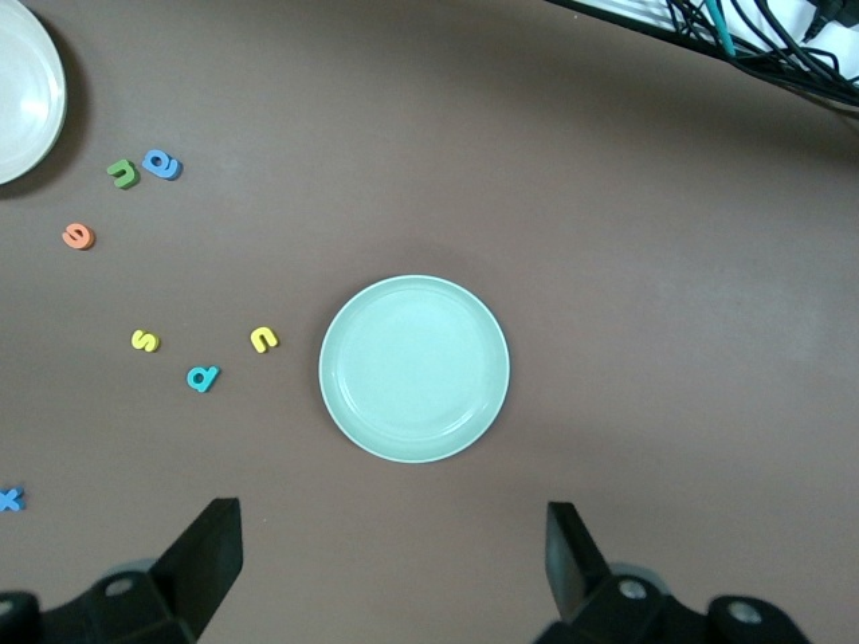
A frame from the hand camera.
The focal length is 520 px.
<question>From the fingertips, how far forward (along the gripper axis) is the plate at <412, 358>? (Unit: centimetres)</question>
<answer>It's 39.9 centimetres.</answer>
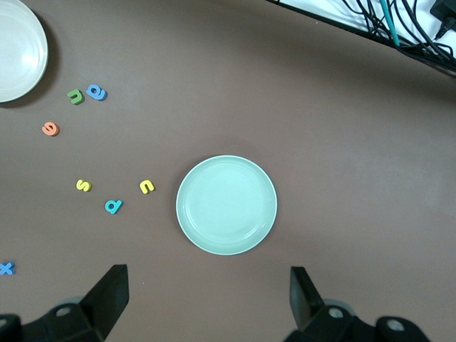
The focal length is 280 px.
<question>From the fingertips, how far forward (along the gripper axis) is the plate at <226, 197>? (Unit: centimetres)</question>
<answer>It's 39.6 centimetres.</answer>
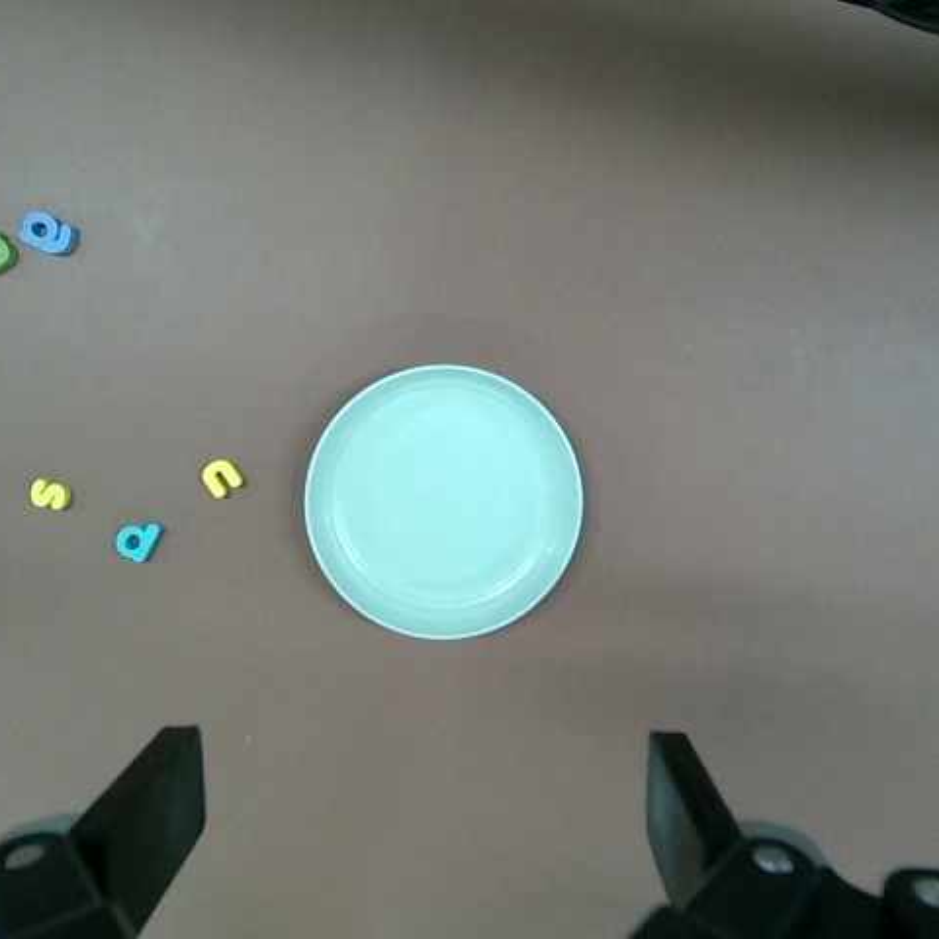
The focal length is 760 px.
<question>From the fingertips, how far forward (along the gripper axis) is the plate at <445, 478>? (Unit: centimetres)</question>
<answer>It's 40.1 centimetres.</answer>
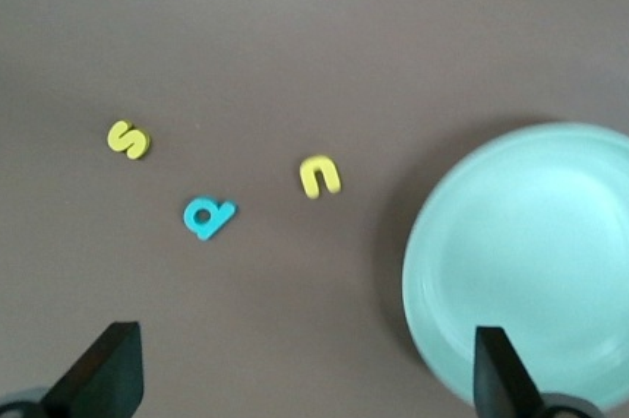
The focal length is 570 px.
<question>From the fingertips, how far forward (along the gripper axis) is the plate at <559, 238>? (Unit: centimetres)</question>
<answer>It's 21.3 centimetres.</answer>
